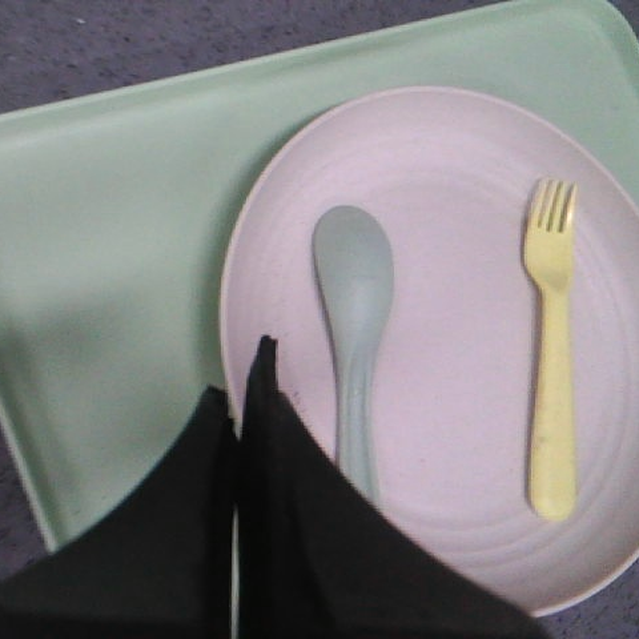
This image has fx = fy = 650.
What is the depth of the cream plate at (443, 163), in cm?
31.1
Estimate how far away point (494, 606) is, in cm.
6.2
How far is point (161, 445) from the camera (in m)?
0.257
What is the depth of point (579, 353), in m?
0.323
